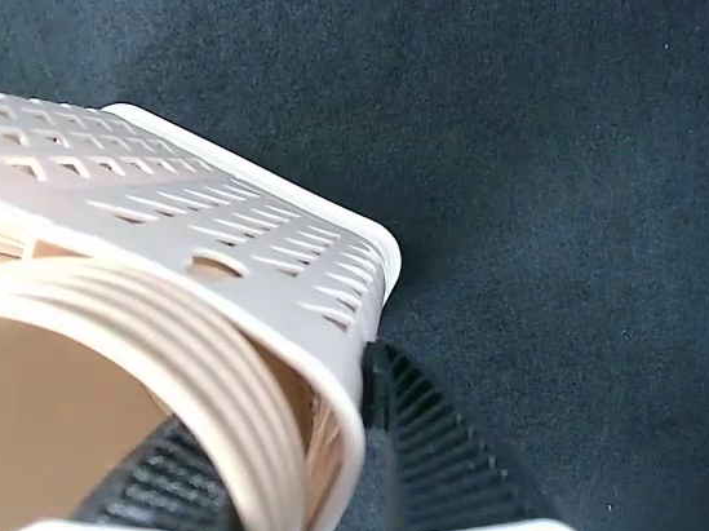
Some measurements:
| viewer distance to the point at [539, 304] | 23.5 cm |
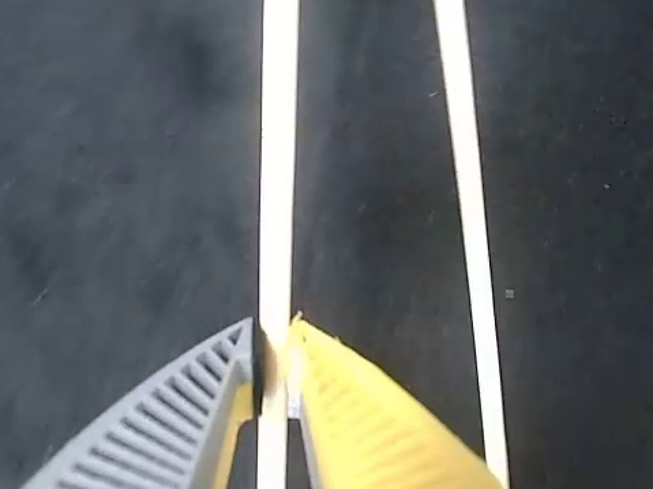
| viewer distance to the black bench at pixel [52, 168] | 16.6 cm |
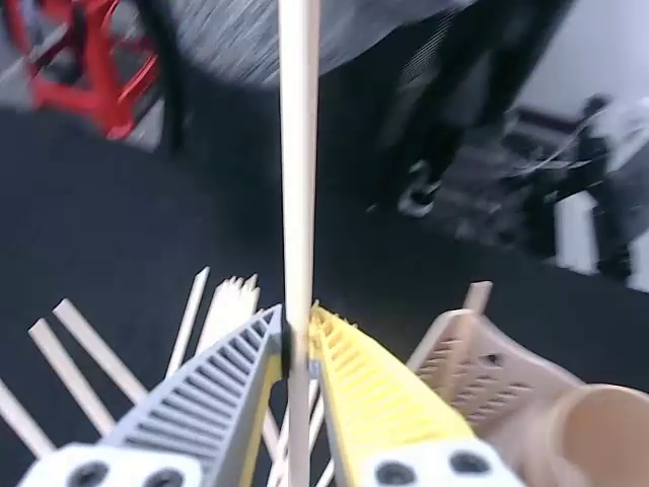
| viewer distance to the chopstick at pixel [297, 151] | 10.7 cm |
